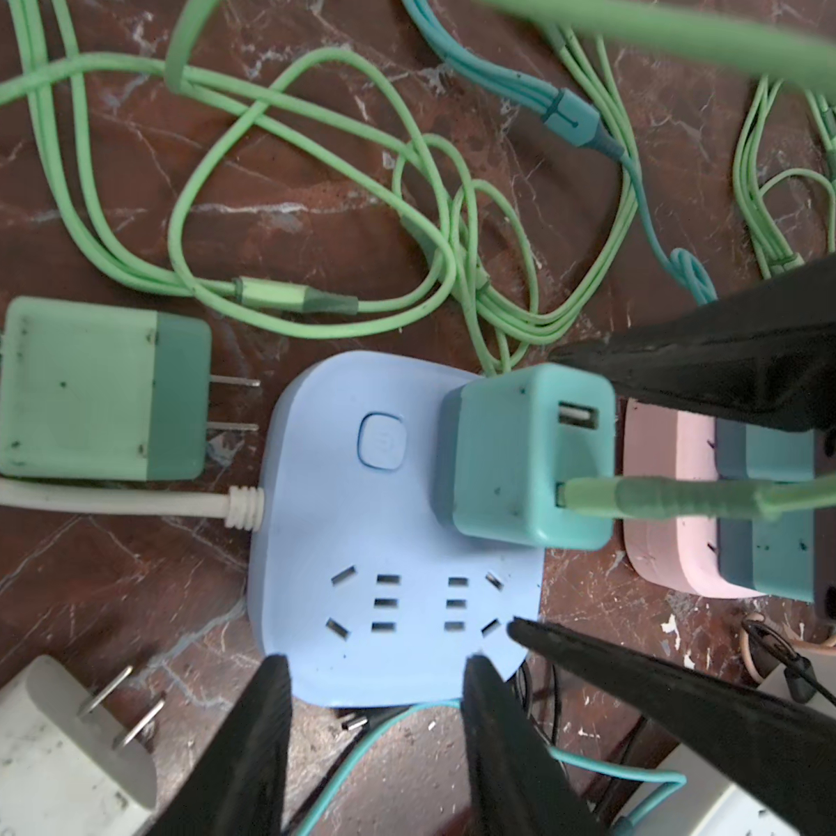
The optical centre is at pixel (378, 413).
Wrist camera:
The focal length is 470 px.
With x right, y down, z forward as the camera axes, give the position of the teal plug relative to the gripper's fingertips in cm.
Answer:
(3.4, -4.0, 1.5)
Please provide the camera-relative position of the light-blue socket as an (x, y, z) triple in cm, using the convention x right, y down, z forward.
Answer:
(0.2, 4.6, 13.9)
